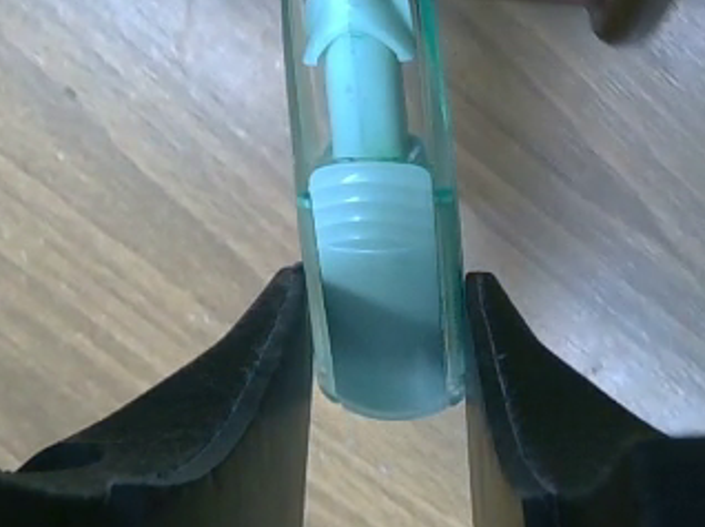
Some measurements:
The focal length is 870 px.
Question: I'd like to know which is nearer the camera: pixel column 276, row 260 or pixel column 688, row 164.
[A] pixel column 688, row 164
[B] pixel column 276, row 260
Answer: [A]

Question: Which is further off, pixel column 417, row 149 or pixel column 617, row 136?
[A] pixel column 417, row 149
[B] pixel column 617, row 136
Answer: [B]

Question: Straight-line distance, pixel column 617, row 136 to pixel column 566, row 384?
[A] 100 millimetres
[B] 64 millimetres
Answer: [A]

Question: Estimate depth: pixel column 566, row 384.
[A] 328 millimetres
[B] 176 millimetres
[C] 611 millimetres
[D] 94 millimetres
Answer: [D]

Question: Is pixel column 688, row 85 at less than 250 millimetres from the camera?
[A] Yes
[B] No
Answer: [A]

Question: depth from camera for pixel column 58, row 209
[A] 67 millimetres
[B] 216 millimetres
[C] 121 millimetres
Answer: [B]

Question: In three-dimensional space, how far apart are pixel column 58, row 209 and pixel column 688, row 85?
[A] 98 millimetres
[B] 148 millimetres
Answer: [B]

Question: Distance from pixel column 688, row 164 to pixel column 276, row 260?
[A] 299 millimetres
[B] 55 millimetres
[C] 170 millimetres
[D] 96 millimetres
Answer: [D]

